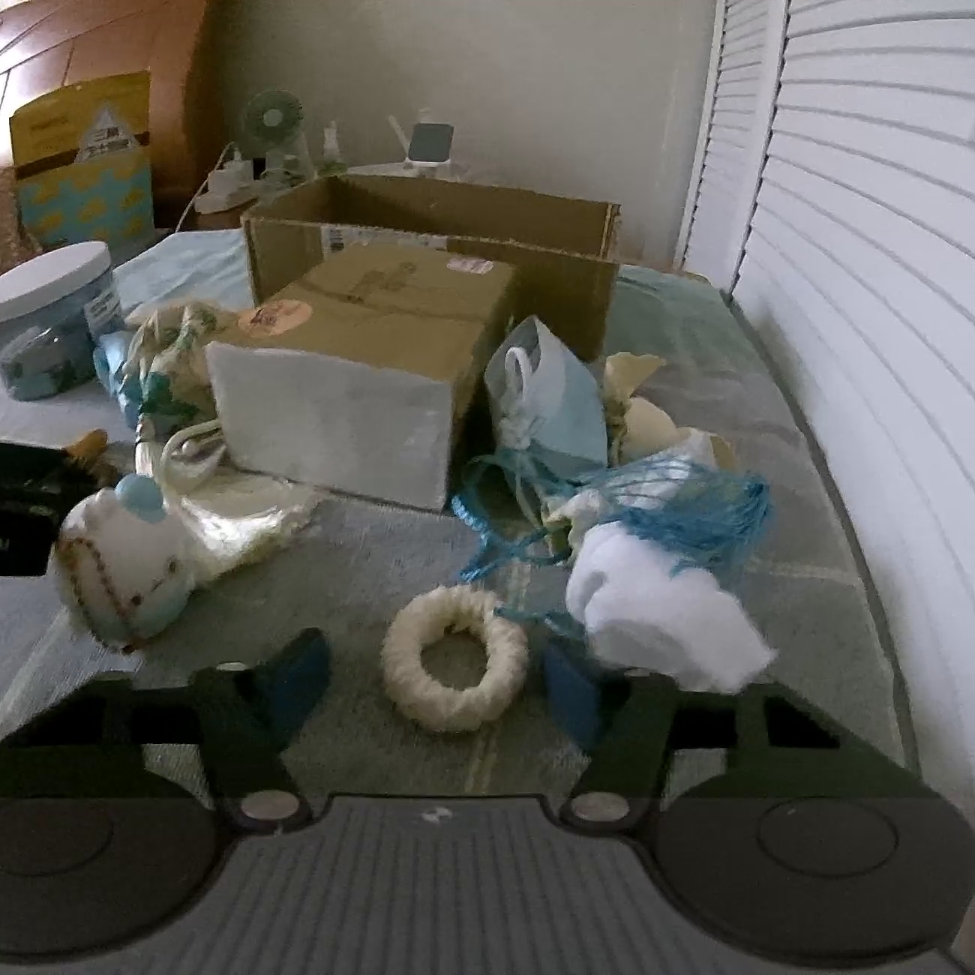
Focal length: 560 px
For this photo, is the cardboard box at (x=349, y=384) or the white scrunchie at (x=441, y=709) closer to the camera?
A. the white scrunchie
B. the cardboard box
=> A
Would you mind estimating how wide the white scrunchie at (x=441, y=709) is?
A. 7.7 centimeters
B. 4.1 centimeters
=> B
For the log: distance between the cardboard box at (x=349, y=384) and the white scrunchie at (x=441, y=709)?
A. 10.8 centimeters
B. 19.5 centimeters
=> A
